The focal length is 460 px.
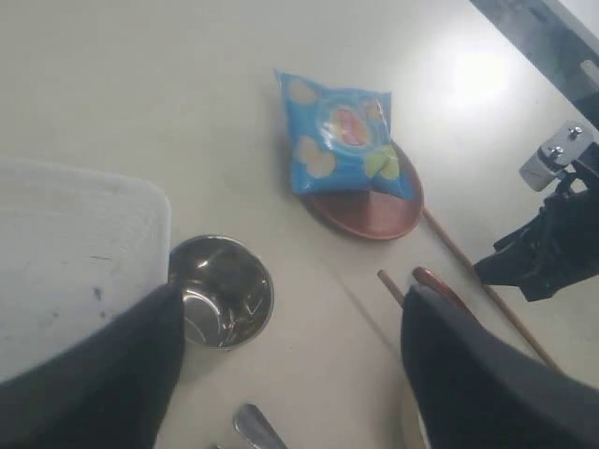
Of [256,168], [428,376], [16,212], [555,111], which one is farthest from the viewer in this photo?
[555,111]

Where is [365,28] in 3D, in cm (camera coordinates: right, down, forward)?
(9.2, -24.0, 63.4)

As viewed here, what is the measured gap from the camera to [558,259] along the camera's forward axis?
377mm

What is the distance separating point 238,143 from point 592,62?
1060 millimetres

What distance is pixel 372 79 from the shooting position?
577 mm

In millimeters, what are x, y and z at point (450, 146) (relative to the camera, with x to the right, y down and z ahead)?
(189, -71, 573)

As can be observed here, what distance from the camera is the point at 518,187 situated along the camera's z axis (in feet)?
1.945

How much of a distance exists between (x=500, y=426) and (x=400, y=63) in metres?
0.606

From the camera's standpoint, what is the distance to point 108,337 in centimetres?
8.7

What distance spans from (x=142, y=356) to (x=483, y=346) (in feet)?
0.211

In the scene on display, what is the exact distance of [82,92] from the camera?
385 mm

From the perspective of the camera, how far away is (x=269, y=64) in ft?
1.661

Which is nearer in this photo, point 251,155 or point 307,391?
point 307,391

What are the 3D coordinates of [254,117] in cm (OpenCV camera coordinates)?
(-4.3, -8.5, 45.4)

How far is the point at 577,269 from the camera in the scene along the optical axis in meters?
0.368

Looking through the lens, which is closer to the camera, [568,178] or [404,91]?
[568,178]

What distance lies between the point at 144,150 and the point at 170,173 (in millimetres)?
29

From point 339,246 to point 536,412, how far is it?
353 millimetres

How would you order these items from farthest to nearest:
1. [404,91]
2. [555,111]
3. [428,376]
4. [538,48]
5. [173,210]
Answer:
[538,48] > [555,111] > [404,91] > [173,210] > [428,376]

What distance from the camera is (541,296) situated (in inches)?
15.62

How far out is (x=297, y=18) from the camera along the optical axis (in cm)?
57.6

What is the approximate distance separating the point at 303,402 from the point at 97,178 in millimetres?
206

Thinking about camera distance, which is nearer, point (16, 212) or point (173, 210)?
point (16, 212)
